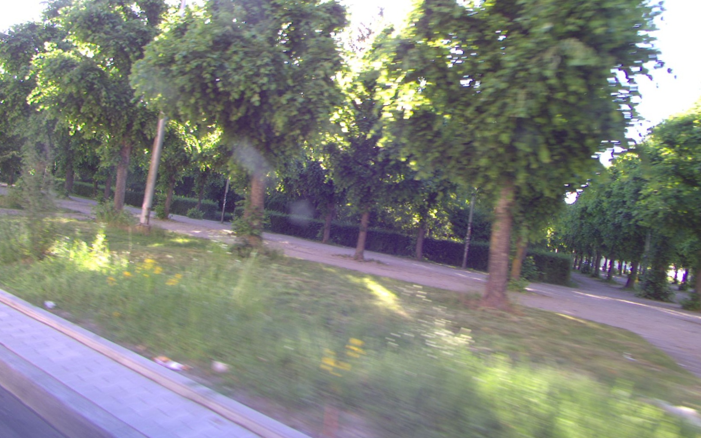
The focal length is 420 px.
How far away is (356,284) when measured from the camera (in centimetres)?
949

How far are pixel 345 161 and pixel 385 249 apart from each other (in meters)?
13.9

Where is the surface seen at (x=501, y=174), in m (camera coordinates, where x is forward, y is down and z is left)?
(7.97, -0.80, -2.83)

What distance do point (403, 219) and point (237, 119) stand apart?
20.3 meters

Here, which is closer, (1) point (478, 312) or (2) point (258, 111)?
(1) point (478, 312)

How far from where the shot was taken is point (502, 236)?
843 centimetres

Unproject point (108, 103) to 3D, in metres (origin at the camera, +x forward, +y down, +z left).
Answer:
(14.23, -3.72, 8.11)

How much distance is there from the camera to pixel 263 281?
8195 mm

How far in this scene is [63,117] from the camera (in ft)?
46.8

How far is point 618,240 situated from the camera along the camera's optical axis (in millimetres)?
29641

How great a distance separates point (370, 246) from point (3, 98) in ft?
71.6

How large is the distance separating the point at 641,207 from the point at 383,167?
1513 cm

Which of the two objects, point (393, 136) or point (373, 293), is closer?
point (373, 293)

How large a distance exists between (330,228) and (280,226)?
9.31m

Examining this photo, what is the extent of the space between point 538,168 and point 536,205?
719 cm

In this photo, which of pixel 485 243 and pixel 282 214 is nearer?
pixel 485 243

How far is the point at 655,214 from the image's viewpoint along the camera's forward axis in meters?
18.1

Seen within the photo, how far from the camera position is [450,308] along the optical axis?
815cm

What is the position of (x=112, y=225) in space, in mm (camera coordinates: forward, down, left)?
(14926, 196, 8389)

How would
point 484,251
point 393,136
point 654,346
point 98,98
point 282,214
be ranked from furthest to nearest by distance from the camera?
point 282,214, point 484,251, point 98,98, point 393,136, point 654,346

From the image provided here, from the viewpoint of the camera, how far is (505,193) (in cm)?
843

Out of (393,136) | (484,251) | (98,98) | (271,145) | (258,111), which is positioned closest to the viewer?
(393,136)

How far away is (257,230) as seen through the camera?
460 inches
